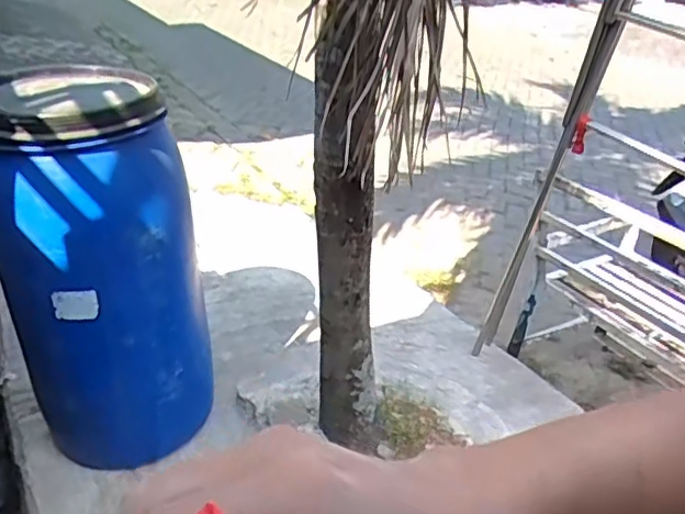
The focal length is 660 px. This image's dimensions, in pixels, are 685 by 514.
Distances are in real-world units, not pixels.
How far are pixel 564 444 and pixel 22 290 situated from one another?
1431 millimetres

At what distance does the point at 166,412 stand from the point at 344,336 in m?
0.555

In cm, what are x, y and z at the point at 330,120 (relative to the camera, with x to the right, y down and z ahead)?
(-2.2, -25.6, 123.4)

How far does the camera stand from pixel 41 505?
1.690 m

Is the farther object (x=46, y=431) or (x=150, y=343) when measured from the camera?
(x=46, y=431)

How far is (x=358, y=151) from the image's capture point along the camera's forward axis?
125.6 centimetres

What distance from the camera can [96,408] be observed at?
1645mm

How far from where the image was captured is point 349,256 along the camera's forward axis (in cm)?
141.0

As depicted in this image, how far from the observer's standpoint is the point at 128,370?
1606 millimetres

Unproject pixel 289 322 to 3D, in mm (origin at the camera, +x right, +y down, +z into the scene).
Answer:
(-193, 236, 2379)

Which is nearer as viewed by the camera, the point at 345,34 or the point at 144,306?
the point at 345,34

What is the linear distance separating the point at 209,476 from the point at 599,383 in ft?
8.259

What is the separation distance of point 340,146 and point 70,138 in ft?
1.792

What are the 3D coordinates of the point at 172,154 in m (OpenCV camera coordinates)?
(-0.394, -0.238, 1.517)

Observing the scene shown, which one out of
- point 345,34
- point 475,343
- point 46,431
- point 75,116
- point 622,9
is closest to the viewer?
point 345,34

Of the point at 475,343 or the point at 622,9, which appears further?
the point at 475,343

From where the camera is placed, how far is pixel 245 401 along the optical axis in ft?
6.131

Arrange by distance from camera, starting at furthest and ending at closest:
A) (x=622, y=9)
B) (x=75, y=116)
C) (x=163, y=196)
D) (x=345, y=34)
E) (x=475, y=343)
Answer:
(x=475, y=343), (x=622, y=9), (x=163, y=196), (x=75, y=116), (x=345, y=34)

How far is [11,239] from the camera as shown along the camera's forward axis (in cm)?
141.1

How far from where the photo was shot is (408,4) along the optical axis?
3.399ft

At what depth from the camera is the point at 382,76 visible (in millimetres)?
1193

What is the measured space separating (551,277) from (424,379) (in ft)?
2.138

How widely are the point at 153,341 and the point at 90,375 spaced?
175 mm
